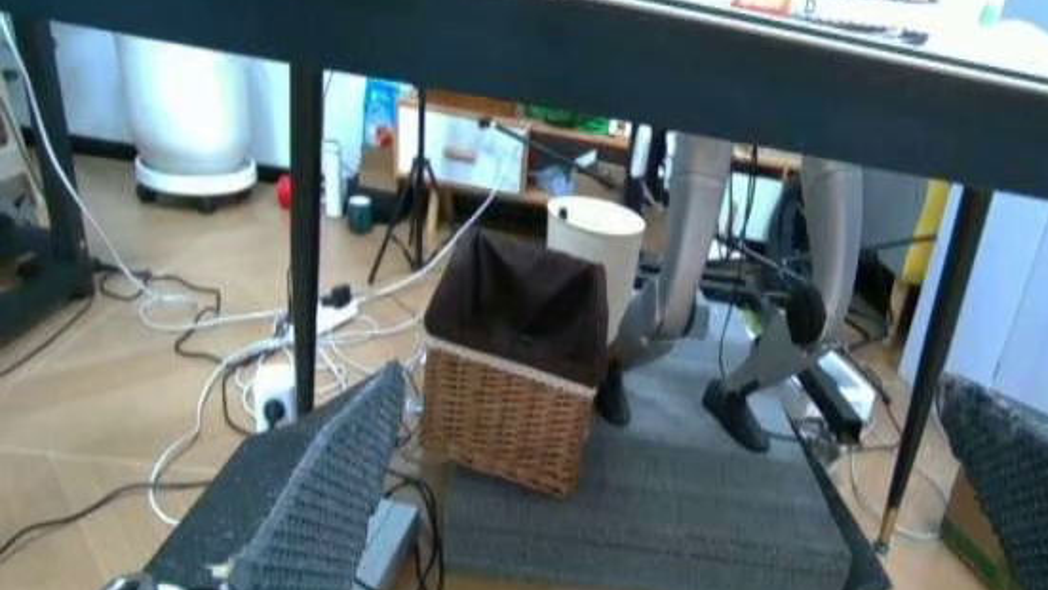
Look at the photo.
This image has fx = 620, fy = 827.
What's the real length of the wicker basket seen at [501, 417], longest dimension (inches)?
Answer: 11.3 inches
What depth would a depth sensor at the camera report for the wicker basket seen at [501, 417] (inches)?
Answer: 43.3 inches
